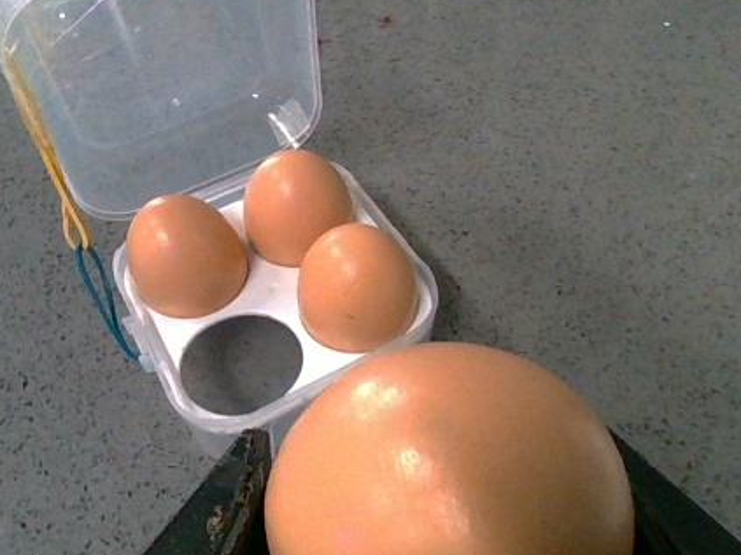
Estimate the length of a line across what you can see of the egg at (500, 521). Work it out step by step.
True size ≈ 4.1 cm
Opposite edges: (265, 521), (633, 521)
Apparent size = 633 - 265 = 368 px
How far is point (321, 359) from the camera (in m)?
0.235
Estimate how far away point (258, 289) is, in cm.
25.5
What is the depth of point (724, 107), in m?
0.352
